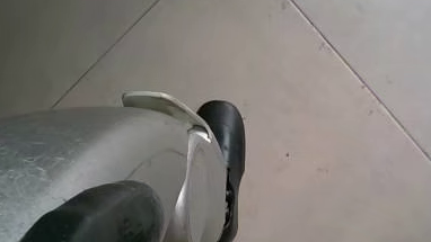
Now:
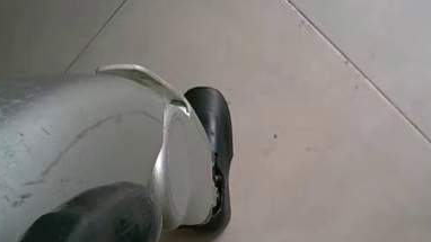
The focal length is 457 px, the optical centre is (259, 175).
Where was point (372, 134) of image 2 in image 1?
[384, 159]
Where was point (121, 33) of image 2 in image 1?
[141, 42]
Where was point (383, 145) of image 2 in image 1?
[393, 171]
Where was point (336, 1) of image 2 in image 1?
[357, 26]
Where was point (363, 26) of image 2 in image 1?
[382, 52]
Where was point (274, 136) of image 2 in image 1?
[287, 155]
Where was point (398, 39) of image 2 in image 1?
[416, 68]
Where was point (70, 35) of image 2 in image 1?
[90, 41]
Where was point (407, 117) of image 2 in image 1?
[419, 145]
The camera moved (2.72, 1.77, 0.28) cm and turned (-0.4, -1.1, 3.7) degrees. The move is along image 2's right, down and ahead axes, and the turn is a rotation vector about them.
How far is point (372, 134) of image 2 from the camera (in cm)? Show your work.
In image 1: (384, 159)
Lens distortion: small
With the camera's turn undone = (384, 159) rotated by (0.4, 1.1, -3.7) degrees = (392, 147)
Parallax in x = 392 - 372 = 20 px
Pixels from centre = 392 - 259 = 133 px
Depth = (focal length * move right - pixels from centre * move ahead) / parallax = (457 * 2.72 - 133 * 0.28) / 20 = (1243.04 - 37.24) / 20 = 1205.8 / 20 = 60.3 cm
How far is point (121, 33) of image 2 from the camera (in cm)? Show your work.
In image 1: (141, 42)
Lens distortion: small
With the camera's turn undone = (141, 42) rotated by (0.4, 1.1, -3.7) degrees = (142, 47)
Parallax in x = 142 - 121 = 21 px
Pixels from centre = 142 - 259 = -117 px
Depth = (focal length * move right - pixels from centre * move ahead) / parallax = (457 * 2.72 - (-117) * 0.28) / 21 = (1243.04 - (-32.76)) / 21 = 1275.8 / 21 = 60.8 cm
